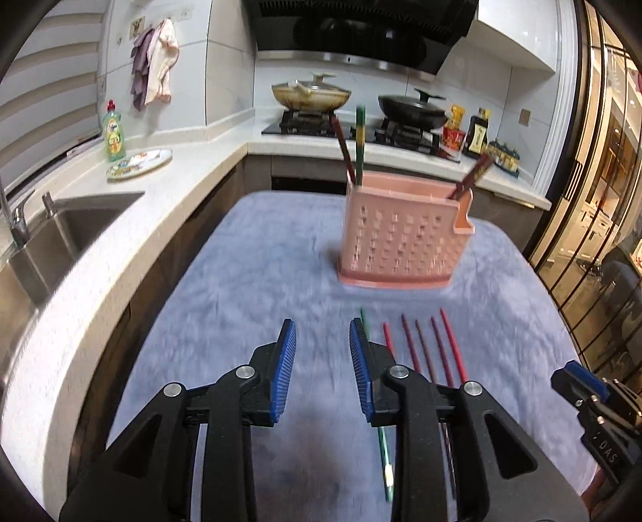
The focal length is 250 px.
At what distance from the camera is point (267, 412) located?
0.064 meters

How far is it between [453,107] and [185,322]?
1492 mm

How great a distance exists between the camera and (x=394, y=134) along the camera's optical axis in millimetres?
898

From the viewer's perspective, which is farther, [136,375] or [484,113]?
[484,113]

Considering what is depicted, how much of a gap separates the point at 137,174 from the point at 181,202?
252mm

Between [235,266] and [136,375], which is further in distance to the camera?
[235,266]

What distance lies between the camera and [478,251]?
448 millimetres

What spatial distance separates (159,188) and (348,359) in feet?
1.511

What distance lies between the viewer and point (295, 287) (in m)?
0.341

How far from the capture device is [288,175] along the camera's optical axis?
0.780m

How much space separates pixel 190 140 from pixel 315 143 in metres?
0.421

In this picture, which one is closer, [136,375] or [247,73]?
[136,375]

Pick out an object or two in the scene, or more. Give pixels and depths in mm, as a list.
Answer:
- pink perforated utensil caddy [401,236]: 297 mm

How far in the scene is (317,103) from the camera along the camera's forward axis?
0.769m

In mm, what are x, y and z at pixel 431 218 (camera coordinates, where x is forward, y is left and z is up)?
(277, -133, 51)

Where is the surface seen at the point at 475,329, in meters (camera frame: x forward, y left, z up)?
(0.295, -0.221, -0.099)

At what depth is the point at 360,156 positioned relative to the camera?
22.9cm

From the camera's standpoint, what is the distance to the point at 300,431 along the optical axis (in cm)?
19.5
